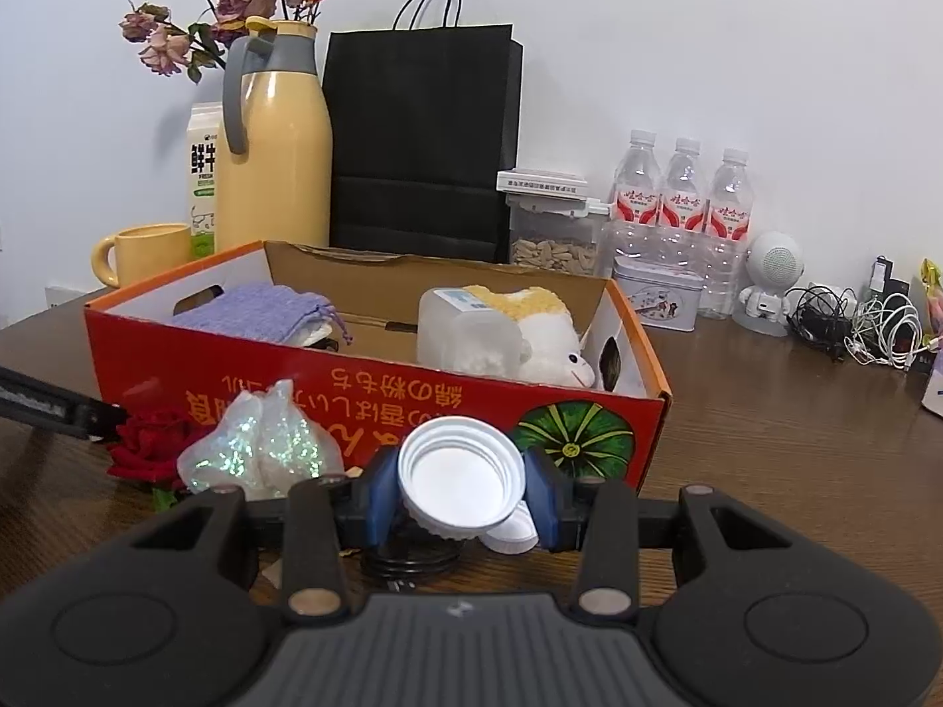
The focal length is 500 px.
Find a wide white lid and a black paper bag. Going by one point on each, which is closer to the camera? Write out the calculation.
Wide white lid: pixel (461, 475), depth ≈ 12.1 cm
Black paper bag: pixel (422, 140), depth ≈ 55.5 cm
Depths: 12.1 < 55.5
Closer: wide white lid
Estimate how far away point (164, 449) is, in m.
0.20
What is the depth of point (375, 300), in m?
0.44
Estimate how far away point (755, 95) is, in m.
0.52
